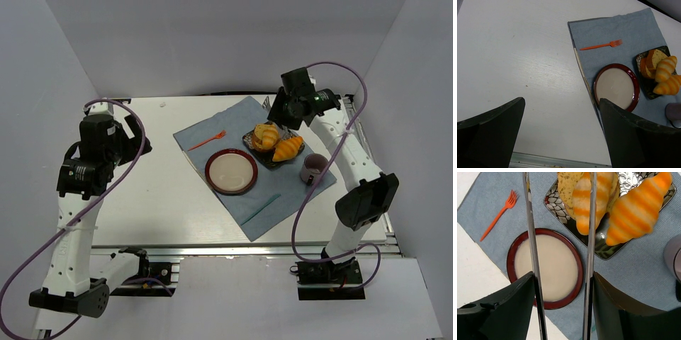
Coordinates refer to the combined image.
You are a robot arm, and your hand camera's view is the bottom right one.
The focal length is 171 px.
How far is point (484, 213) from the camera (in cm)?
44.8
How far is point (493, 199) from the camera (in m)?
0.431
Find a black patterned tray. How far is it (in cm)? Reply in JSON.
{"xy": [605, 252], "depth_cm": 36.0}
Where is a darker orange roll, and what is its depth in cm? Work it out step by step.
Location: (635, 206)
Endpoints: (616, 199), (658, 215)
Size in pixels = √((658 − 616)² + (215 − 199)²) = 45 px
Actual size ≈ 7.6 cm
Distance from the camera = focal length × actual size ÷ size in pixels = 171 × 7.6 ÷ 45 = 28.9 cm
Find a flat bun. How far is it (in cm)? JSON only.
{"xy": [567, 176], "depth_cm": 31.4}
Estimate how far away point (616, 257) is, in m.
0.370
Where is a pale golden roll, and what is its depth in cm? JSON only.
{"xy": [581, 198], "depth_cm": 28.0}
